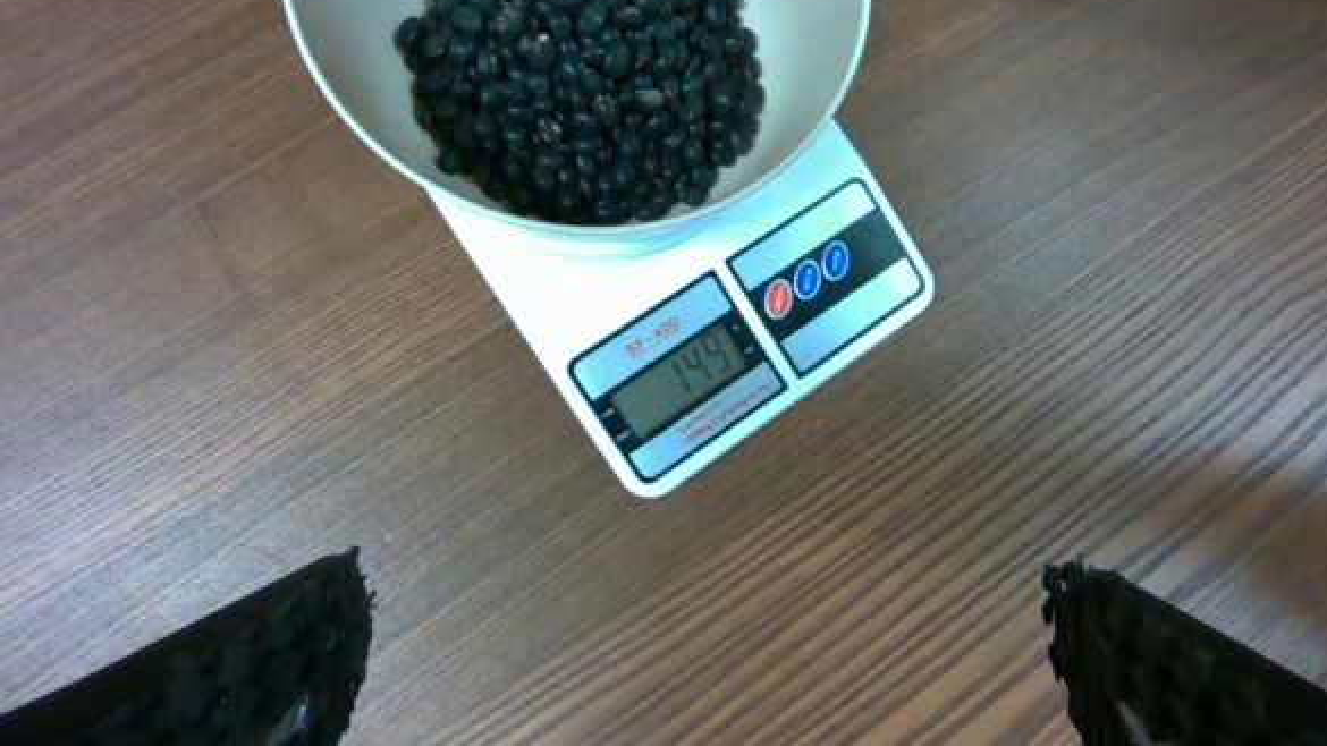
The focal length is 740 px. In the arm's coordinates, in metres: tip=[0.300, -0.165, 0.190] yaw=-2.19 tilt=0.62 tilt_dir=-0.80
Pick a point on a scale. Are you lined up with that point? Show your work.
Scale: at (851, 302)
Where the gripper would land if lowered vertically: (662, 500)
Error right in the image ≈ 0.075 m
Error up in the image ≈ 0.079 m
Image right, in the arm's axes = (cos(yaw), sin(yaw)) = (cos(-2.19), sin(-2.19)) = (-0.580, -0.814)
Image up, in the arm's axes = (-sin(yaw), cos(yaw)) = (0.814, -0.580)
Move = error right · image right + error up · image up = 0.075 · (-0.580, -0.814) + 0.079 · (0.814, -0.580) = (0.021, -0.107) m
New position = tip + move = (0.300, -0.165) + (0.021, -0.107) = (0.321, -0.272) m
Distance to move = √(0.021² + (-0.107)²) = 0.109 m
Lined up (within 0.02 m)? 0.109 ≥ 0.02, so no
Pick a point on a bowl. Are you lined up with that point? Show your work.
Bowl: at (822, 85)
Where the gripper would land if lowered vertically: (662, 500)
Error right in the image ≈ 0.045 m
Error up in the image ≈ 0.134 m
Image right, in the arm's axes = (cos(yaw), sin(yaw)) = (cos(-2.19), sin(-2.19)) = (-0.580, -0.814)
Image up, in the arm's axes = (-sin(yaw), cos(yaw)) = (0.814, -0.580)
Move = error right · image right + error up · image up = 0.045 · (-0.580, -0.814) + 0.134 · (0.814, -0.580) = (0.083, -0.114) m
New position = tip + move = (0.300, -0.165) + (0.083, -0.114) = (0.383, -0.279) m
Distance to move = √(0.083² + (-0.114)²) = 0.141 m
Lined up (within 0.02 m)? 0.141 ≥ 0.02, so no
